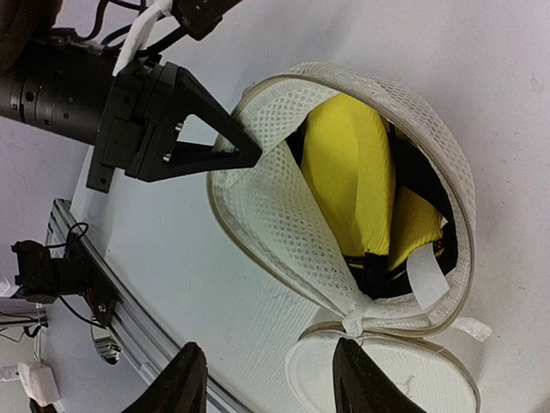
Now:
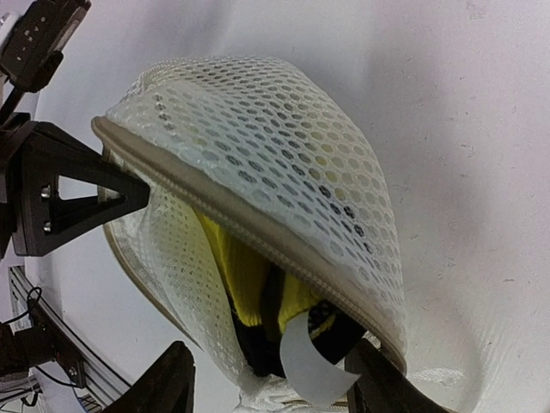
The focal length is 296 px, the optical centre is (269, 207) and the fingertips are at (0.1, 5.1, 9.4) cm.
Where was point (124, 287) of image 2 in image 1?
[188, 235]
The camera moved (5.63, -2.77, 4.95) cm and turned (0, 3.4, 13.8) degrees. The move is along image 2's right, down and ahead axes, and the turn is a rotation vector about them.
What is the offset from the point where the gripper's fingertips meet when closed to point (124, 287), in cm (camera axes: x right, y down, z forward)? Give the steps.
Same point in image 1: (188, 235)
Lens distortion: too large to triangulate
Depth: about 28.5 cm
Right of the camera: about -15.6 cm
Down from the camera: about 8.7 cm
Offset = (right, down, depth) - fingertips = (-15.6, 8.7, 28.5) - (0.1, 5.1, 9.4) = (-15.7, 3.6, 19.1) cm
Between the fingers? no
